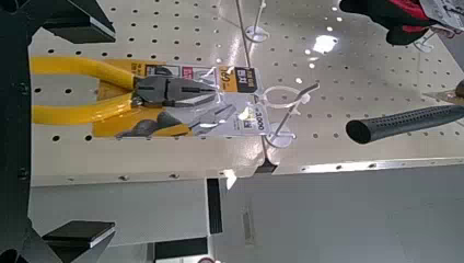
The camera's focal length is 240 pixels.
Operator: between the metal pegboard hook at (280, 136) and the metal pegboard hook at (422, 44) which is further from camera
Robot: metal pegboard hook at (422, 44)
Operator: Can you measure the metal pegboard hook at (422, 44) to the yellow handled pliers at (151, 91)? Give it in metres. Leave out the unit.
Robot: 0.504
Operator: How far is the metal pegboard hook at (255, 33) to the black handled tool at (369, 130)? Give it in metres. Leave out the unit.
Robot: 0.238
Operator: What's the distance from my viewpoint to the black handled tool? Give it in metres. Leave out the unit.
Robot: 0.189
